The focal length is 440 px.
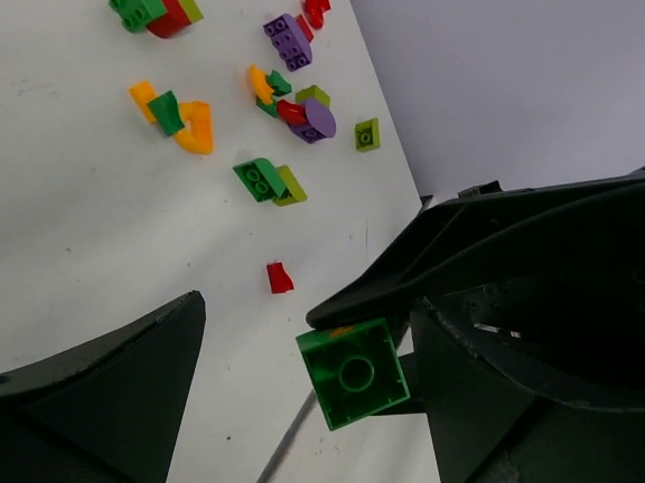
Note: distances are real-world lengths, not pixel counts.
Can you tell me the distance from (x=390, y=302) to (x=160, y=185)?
28.5cm

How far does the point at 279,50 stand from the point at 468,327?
0.499 meters

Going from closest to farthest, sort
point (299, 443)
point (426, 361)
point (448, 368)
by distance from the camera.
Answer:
1. point (448, 368)
2. point (426, 361)
3. point (299, 443)

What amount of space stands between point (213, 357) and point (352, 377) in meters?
0.270

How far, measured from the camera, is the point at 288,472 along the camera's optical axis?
44.9cm

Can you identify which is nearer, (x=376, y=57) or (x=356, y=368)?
(x=356, y=368)

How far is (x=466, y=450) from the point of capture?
0.091 m

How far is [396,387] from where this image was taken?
158mm

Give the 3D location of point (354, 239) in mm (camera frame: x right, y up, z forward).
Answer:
(45, 2, 624)

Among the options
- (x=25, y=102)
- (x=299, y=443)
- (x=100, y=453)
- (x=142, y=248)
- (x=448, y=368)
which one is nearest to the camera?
(x=100, y=453)

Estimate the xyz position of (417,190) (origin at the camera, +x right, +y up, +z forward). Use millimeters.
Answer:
(193, 103, 894)

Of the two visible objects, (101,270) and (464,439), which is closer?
(464,439)

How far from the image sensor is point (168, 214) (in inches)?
14.87

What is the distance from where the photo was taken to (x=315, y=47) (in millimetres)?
603

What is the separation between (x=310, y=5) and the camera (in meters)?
0.582

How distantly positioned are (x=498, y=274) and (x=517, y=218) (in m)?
0.027

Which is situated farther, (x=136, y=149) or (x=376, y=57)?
(x=376, y=57)

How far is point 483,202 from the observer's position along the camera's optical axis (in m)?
0.165

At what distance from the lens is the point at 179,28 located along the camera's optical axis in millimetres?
387

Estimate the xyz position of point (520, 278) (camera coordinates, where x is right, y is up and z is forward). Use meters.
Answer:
(0.077, -0.015, 0.170)

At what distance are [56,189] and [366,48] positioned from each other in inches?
22.80

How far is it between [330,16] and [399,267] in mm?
582

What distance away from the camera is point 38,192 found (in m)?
0.295
